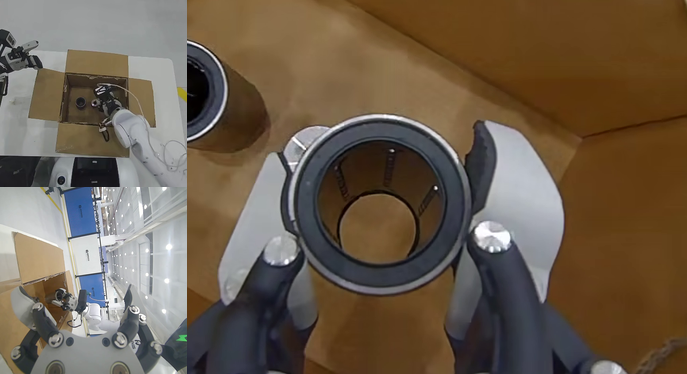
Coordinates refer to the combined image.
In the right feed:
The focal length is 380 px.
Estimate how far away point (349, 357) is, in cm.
23.7
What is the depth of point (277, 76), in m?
0.248
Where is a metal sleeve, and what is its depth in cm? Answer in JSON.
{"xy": [454, 206], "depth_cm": 9.5}
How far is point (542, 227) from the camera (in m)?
0.085
